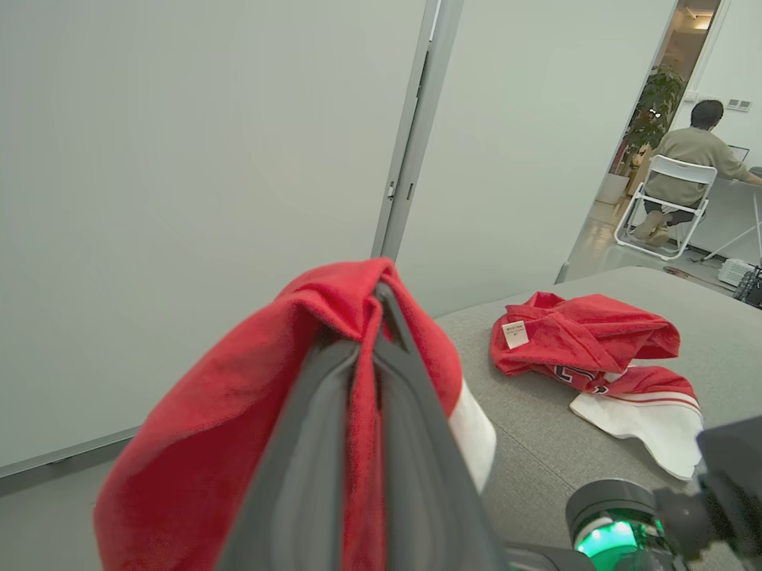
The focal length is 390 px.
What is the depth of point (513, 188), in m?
1.022
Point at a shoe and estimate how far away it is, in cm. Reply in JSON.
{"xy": [644, 231], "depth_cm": 311.2}
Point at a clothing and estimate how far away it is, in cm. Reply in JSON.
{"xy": [690, 145], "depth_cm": 265.0}
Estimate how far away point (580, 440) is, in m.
0.406
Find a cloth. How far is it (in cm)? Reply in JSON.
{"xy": [588, 331], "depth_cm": 43.1}
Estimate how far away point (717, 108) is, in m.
2.576
